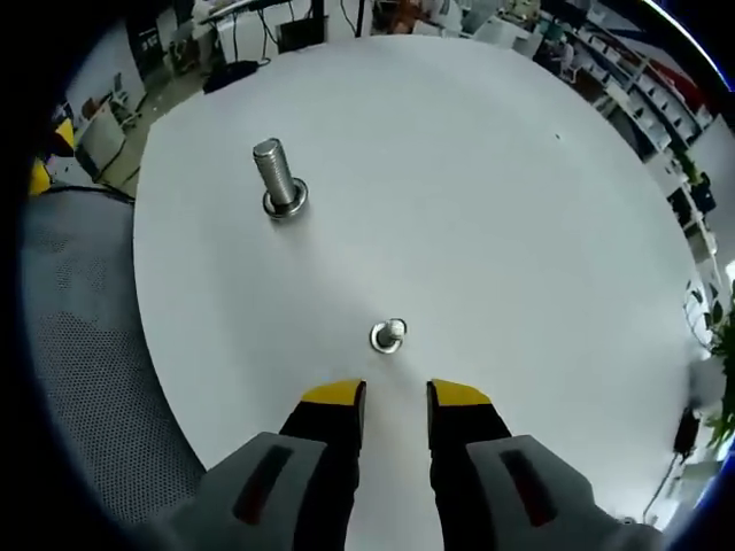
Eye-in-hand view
What's the depth to the spot at pixel x=547, y=231? 20.5 cm
I need the actual distance from the spot at pixel x=445, y=324 to the spot at pixel x=547, y=231, not the on-screen one. 15.2 cm
7 cm — is the spot at pixel x=186, y=203 closer than that to the camera? Answer yes or no. no
